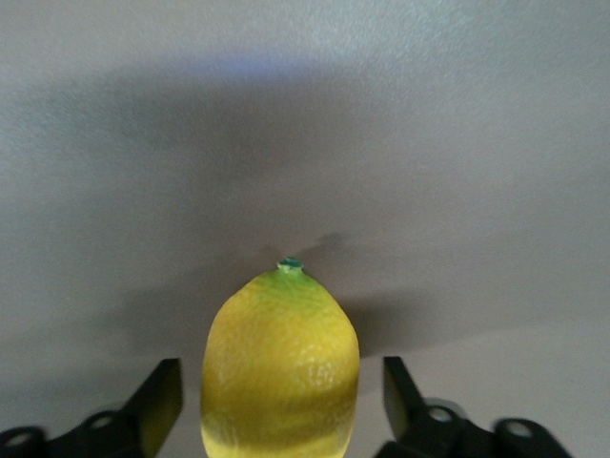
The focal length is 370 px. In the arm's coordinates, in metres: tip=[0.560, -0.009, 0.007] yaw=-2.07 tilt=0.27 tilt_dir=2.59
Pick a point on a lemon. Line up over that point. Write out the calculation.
Lemon: pixel (280, 368)
Where the gripper would land: (285, 340)
Offset right in the picture ≈ 0.002 m
Offset up in the picture ≈ 0.030 m, after correcting for the viewing angle (in raw pixels, the point is below the landing spot)
Picture right, in the arm's axes = (cos(yaw), sin(yaw)) = (cos(-2.07), sin(-2.07)) = (-0.479, -0.878)
Picture up, in the arm's axes = (-sin(yaw), cos(yaw)) = (0.878, -0.479)
Move = offset right × picture right + offset up × picture up = 0.002 × (-0.479, -0.878) + 0.030 × (0.878, -0.479) = (0.025, -0.016) m
Target = tip + move = (0.560, -0.009) + (0.025, -0.016) = (0.585, -0.025) m
Length of the move = √(0.025² + (-0.016)²) = 0.030 m
Lined up already (within 0.02 m)? 0.030 ≥ 0.02, so no
